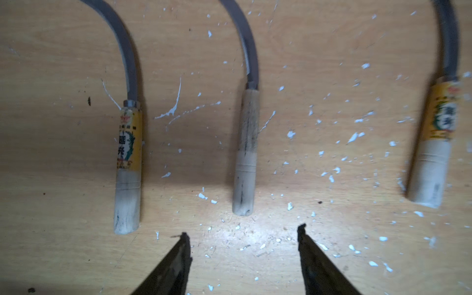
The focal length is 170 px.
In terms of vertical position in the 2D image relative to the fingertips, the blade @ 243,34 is further up.
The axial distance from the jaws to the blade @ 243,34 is 0.166 m.
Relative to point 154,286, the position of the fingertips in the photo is higher.
